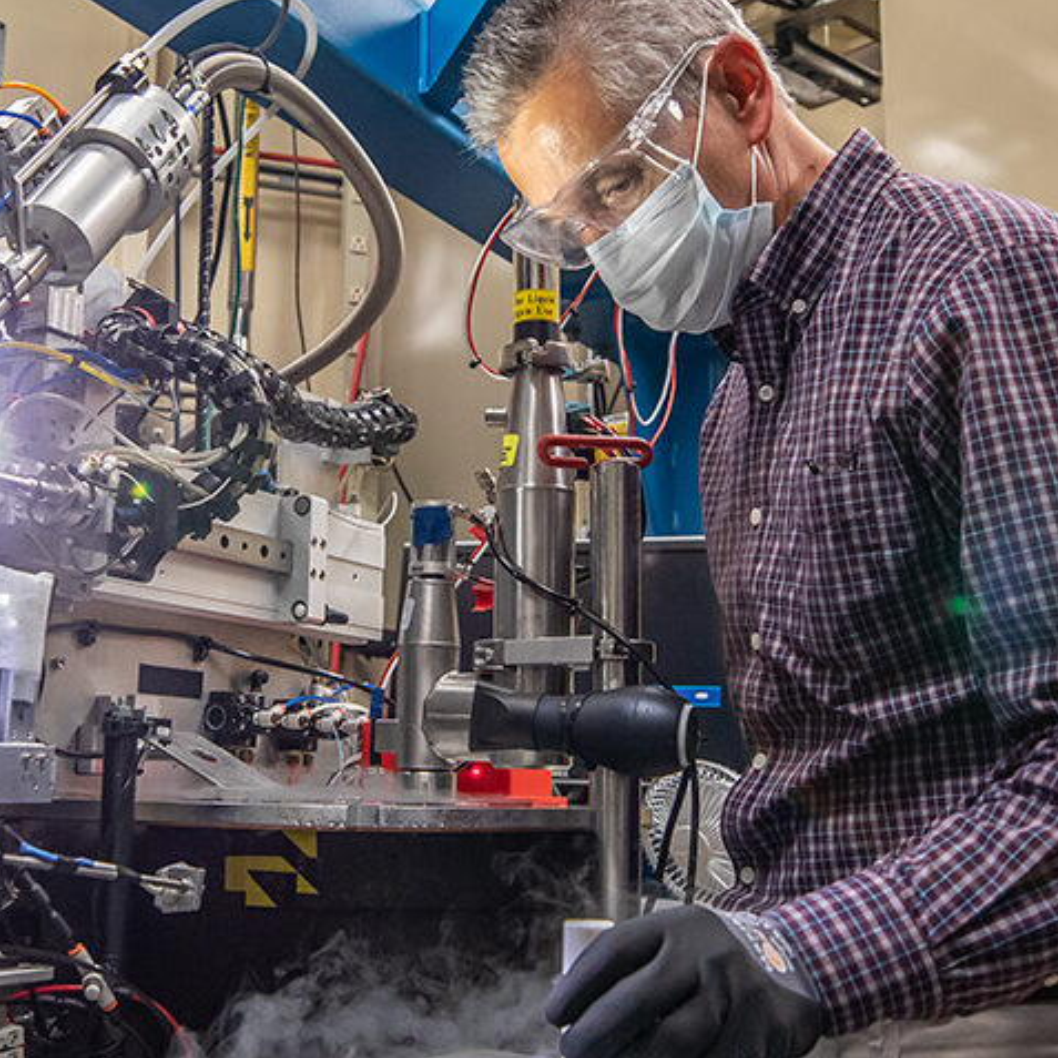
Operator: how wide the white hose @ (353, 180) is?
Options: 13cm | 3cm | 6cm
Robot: 3cm
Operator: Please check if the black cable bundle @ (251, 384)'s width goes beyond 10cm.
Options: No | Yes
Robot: No
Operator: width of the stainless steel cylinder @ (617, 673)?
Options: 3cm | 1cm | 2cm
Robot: 3cm
